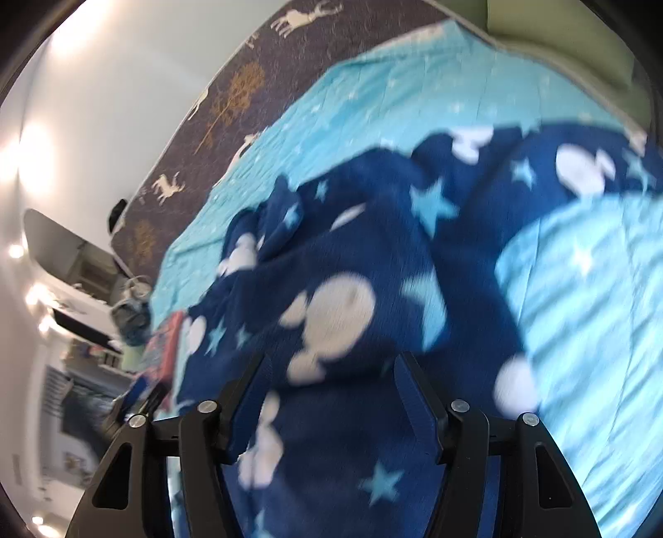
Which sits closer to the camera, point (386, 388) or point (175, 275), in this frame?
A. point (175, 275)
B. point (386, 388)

B. point (386, 388)

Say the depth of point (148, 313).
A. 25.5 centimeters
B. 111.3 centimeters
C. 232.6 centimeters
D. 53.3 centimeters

B. 111.3 centimeters

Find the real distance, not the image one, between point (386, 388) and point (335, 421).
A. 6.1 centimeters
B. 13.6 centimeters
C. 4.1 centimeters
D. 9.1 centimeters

C. 4.1 centimeters

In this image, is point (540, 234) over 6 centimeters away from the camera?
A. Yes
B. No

A. Yes

